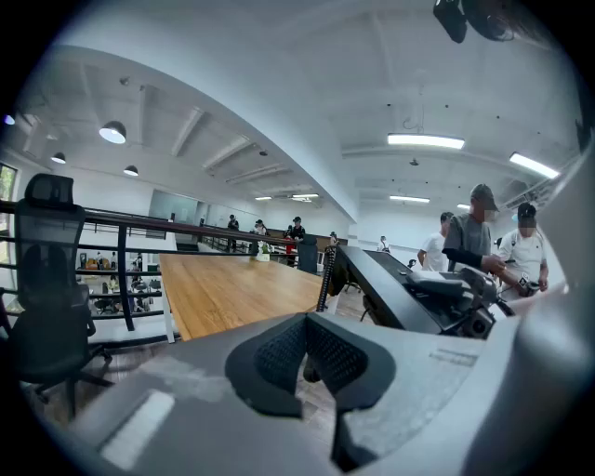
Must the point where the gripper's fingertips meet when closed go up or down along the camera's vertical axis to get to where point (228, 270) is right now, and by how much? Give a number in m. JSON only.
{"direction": "down", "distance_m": 0.125}

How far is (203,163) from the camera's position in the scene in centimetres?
498.8

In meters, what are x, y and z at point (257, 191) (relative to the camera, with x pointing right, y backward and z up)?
(-2.125, -6.733, 2.548)

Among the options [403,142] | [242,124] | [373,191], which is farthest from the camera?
[373,191]

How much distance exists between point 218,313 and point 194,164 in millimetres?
7378

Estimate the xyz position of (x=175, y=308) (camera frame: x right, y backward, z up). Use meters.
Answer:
(-0.388, -0.331, -0.208)

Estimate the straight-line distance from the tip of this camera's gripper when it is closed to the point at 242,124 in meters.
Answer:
1.839

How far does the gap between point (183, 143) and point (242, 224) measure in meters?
4.141

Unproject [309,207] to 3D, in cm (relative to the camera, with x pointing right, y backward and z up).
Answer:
(45.6, -622.2, 155.5)

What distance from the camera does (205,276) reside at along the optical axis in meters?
0.644

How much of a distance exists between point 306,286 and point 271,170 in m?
4.933

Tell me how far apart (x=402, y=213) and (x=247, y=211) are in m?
6.773

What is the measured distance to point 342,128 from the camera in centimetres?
246.5

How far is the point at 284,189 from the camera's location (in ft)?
19.672

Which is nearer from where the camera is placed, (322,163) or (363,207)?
(322,163)

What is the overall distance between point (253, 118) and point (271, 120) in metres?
0.274

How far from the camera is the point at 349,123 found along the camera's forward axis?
2.255m

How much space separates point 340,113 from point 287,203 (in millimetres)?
4725

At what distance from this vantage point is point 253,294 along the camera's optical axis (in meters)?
0.590

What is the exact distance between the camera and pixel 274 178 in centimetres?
552.3

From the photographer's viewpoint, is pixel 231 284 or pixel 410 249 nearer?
pixel 231 284

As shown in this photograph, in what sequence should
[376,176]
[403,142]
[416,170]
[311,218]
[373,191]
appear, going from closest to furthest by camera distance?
[403,142]
[416,170]
[376,176]
[373,191]
[311,218]

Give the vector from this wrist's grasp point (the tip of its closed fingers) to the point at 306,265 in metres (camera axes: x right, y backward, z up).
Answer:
(0.105, -2.031, -0.307)

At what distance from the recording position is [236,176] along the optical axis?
5.850 metres

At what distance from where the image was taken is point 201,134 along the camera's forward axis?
126.51 inches

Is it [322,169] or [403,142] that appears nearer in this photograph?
[403,142]

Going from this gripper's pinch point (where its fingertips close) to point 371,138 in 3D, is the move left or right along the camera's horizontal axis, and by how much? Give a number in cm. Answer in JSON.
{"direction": "right", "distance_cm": 160.0}
